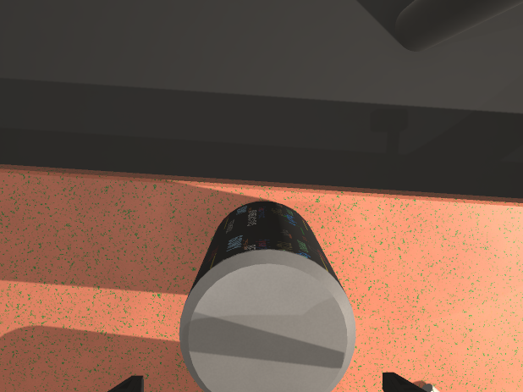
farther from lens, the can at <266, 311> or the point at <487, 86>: The point at <487, 86>.
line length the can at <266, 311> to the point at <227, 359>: 23 mm.
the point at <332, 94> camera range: 888 mm.
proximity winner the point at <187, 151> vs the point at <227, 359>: The point at <227, 359>.
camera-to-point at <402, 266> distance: 285 mm.
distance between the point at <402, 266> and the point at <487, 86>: 748 mm.
